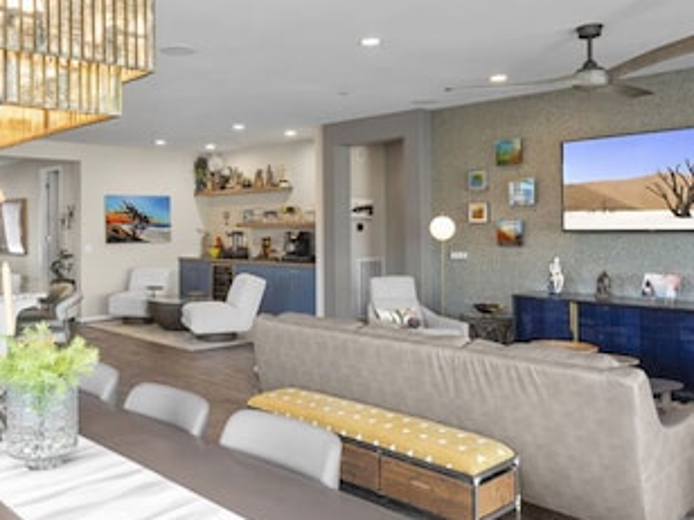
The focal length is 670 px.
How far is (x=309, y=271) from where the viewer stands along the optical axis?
28.1ft

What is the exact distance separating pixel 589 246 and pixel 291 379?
12.4ft

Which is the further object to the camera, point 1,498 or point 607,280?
point 607,280

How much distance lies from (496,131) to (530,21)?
2.90 metres

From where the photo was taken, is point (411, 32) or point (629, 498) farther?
point (411, 32)

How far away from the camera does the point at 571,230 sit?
679 cm

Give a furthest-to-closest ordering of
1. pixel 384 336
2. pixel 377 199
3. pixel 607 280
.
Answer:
pixel 377 199 > pixel 607 280 > pixel 384 336

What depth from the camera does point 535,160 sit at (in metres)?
7.03

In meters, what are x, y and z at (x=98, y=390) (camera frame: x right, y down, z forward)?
(-1.04, 0.55, 2.68)

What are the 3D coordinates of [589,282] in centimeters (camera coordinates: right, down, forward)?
(219, 19, 677)

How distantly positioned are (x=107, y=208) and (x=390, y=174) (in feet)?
13.9

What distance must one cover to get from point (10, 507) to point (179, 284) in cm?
897

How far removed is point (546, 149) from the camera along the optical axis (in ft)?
22.8

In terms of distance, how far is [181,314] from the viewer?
27.8 feet

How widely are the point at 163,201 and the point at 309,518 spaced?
31.0ft

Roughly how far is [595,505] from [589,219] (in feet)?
13.3

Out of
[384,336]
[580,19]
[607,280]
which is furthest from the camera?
[607,280]

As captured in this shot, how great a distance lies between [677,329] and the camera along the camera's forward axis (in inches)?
231

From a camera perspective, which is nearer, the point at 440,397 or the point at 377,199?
the point at 440,397

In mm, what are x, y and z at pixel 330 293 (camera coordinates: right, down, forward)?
(-257, 406, 8341)

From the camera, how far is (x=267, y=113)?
7.33m

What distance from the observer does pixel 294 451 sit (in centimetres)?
194

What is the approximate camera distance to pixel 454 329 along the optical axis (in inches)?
264
